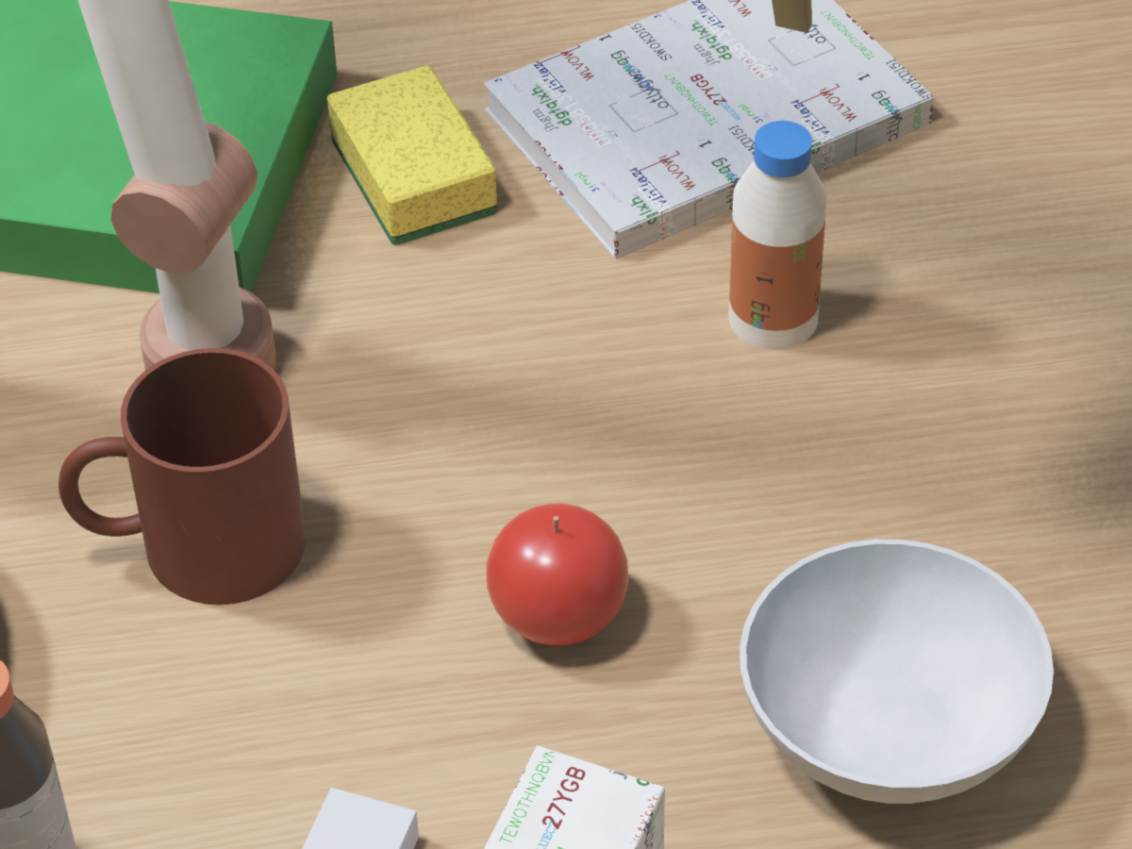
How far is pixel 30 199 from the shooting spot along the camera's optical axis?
1591 mm

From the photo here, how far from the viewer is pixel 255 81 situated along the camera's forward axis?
165.6 centimetres

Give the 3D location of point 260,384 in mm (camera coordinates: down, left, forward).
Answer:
(-20, 153, 1433)

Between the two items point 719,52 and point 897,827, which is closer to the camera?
point 897,827

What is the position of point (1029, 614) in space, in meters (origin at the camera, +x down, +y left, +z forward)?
(0.091, -0.223, 1.372)

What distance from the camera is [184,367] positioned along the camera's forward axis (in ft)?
4.700

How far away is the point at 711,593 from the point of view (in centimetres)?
145.1

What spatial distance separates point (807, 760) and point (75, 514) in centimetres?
39.3

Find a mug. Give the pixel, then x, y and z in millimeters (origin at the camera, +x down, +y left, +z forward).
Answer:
[208, 509], at (42, 175, 1396)

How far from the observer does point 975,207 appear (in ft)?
5.380

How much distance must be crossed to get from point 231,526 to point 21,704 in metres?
0.186

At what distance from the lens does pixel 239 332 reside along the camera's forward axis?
5.020ft

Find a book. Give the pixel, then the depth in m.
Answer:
(697,110), 1.667 m

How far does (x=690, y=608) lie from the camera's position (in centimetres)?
144.5

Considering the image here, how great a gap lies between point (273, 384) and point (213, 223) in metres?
0.092

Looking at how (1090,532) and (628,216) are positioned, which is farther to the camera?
(628,216)

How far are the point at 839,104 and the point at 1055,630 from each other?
385 mm

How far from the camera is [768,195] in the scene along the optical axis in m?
1.492

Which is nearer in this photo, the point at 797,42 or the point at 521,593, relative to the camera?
the point at 521,593
